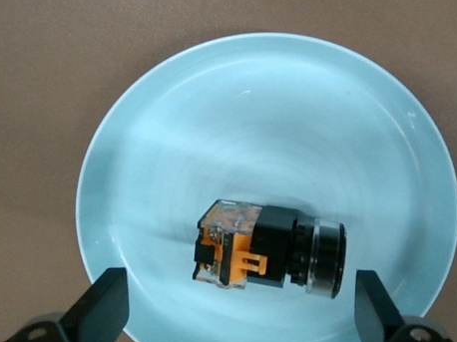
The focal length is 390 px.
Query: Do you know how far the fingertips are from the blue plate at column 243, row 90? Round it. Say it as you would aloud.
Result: nine centimetres
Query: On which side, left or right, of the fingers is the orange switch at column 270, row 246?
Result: right
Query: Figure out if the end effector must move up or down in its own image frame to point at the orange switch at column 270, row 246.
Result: up
